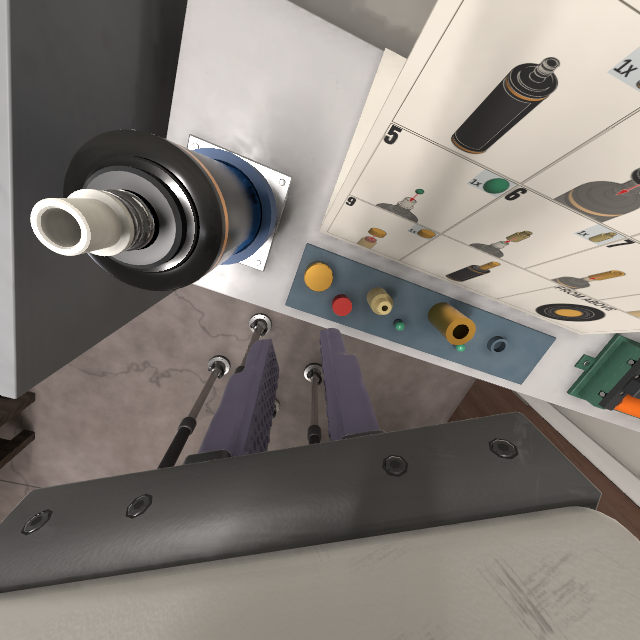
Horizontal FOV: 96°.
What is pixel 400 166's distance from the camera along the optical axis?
0.216m

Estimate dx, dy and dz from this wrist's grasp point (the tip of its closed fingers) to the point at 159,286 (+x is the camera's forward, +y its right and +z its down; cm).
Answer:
(2.9, -9.0, -3.7)

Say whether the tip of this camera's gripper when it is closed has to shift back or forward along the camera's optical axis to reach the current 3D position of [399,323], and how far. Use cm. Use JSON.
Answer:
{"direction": "forward", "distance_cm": 24.5}

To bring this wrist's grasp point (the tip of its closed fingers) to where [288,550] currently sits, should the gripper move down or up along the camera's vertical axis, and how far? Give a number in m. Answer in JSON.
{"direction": "down", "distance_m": 0.021}

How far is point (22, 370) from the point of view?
275 millimetres

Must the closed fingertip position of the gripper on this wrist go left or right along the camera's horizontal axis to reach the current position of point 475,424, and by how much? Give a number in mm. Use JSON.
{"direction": "right", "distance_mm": 44}

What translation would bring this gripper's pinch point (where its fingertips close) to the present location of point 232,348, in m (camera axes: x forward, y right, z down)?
(1.120, -0.377, 0.110)

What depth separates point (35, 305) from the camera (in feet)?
0.868

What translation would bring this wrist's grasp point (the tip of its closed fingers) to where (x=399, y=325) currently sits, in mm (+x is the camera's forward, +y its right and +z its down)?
(244, 121, -8)

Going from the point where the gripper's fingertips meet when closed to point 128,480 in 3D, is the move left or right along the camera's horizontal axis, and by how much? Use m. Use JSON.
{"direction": "left", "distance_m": 0.030}

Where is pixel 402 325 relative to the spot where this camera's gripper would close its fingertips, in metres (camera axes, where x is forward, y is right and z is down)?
(0.244, 0.125, -0.008)

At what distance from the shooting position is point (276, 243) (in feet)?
1.204

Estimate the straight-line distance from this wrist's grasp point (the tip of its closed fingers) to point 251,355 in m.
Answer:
0.028

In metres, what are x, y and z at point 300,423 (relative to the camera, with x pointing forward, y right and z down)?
(1.449, -0.099, 0.523)

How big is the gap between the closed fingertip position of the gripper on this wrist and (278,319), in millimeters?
1088

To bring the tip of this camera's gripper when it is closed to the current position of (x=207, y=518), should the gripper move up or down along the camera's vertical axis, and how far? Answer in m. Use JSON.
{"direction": "down", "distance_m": 0.020}

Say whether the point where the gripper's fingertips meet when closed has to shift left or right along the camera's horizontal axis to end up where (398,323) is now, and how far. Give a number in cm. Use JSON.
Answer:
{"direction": "right", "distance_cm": 12.0}
